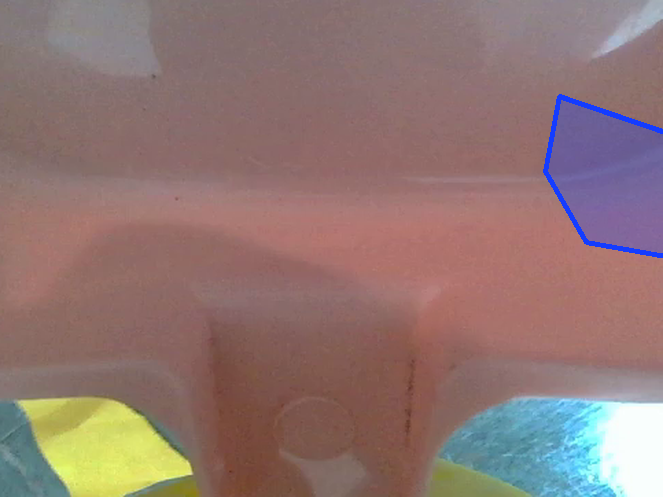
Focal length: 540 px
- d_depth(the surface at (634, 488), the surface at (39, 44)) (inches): 3.8
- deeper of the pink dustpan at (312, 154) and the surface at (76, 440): surface at (76, 440)
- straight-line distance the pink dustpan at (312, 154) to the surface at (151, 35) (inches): 1.0
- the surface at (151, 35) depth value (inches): 2.7
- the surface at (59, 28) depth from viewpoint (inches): 2.6
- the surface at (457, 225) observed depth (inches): 2.8
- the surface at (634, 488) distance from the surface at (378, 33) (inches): 6.5
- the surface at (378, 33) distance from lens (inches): 2.7
